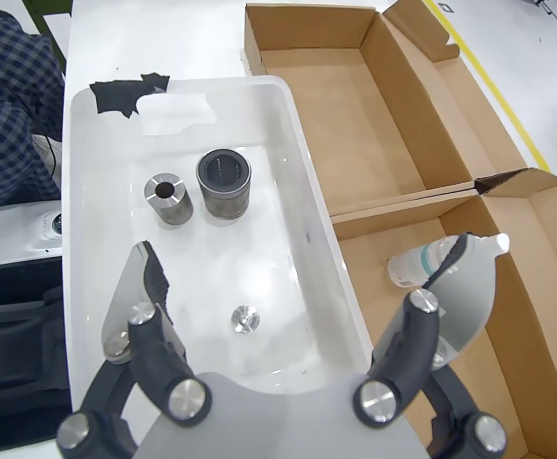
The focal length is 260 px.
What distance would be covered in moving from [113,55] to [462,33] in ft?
7.657

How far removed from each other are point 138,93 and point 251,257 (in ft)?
0.641

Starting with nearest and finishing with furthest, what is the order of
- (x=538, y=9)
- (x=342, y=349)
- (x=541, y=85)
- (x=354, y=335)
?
(x=354, y=335) < (x=342, y=349) < (x=541, y=85) < (x=538, y=9)

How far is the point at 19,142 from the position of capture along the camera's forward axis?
436 mm

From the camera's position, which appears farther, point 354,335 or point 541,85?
point 541,85

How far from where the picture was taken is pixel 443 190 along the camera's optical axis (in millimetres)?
273

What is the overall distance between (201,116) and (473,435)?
0.310 metres

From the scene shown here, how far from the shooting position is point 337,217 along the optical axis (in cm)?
24.7

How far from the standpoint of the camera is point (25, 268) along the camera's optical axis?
18.68 inches

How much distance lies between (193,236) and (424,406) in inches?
12.50

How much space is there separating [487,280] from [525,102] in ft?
7.625

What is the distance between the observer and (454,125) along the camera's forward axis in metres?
0.333

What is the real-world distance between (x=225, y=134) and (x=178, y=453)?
0.310m

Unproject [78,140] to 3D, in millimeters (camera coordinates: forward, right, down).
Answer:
(226, -178, -79)

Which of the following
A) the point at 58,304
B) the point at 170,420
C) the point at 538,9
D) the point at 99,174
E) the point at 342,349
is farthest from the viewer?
the point at 538,9

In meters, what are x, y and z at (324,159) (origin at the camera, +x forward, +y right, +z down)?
(0.344, 0.059, -0.096)

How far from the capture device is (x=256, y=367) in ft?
0.851

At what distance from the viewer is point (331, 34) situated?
15.46 inches

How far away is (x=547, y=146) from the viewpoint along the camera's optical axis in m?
1.414

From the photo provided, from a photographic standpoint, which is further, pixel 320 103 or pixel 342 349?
pixel 320 103

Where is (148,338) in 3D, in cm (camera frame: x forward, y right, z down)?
(7.8, -4.0, 3.3)

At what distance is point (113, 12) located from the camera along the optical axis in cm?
38.8
